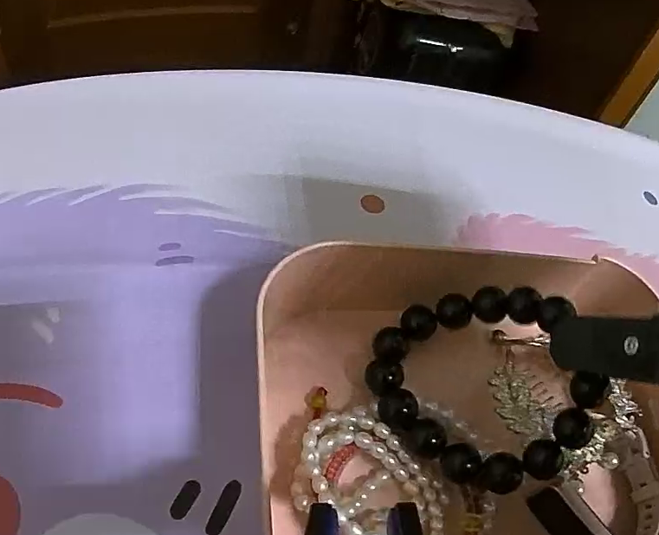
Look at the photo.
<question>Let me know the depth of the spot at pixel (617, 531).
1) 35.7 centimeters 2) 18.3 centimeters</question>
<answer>2)</answer>
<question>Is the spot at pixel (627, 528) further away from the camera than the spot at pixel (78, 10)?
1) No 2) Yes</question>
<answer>1)</answer>
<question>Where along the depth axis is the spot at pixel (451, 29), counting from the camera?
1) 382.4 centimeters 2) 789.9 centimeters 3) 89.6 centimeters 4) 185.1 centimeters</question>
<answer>3)</answer>
